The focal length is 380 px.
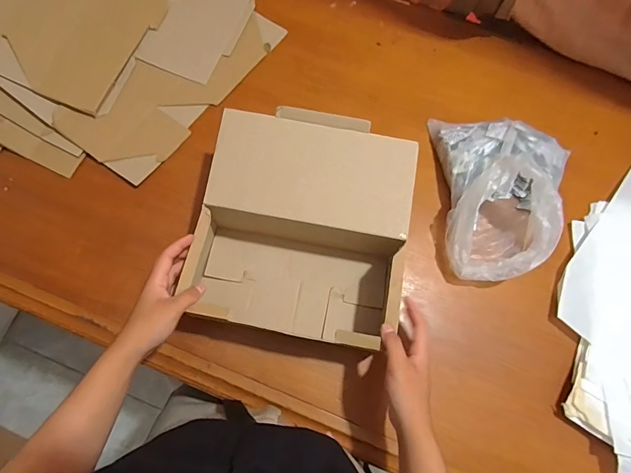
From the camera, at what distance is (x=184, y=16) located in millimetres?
672

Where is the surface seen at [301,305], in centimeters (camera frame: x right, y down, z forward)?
(-2.2, 9.9, 55.1)

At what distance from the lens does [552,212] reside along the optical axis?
533 mm

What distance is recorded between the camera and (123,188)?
1.912 feet

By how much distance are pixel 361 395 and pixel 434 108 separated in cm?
49.3

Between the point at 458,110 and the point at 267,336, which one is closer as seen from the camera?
the point at 267,336

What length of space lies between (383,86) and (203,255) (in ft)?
1.418

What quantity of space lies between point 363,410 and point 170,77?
2.015 ft

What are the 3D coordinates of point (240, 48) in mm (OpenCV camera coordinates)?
(-137, -341, 672)

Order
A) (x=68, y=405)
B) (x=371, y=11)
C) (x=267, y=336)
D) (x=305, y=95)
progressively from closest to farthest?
(x=68, y=405), (x=267, y=336), (x=305, y=95), (x=371, y=11)

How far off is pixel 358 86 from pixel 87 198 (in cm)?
49.2

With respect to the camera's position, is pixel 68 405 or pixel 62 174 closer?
pixel 68 405

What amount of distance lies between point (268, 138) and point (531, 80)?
1.744 feet

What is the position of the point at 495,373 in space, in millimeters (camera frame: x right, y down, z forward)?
(250, 191, 546)

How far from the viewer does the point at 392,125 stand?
65.6cm

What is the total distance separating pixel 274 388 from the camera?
0.522 meters

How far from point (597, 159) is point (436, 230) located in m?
0.325

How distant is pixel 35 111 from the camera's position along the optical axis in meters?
0.581

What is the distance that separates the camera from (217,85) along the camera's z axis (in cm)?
64.9

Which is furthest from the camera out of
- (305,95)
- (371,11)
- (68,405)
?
(371,11)

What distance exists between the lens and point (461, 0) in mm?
725

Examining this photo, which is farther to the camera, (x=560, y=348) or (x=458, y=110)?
(x=458, y=110)

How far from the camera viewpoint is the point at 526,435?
1.734 feet
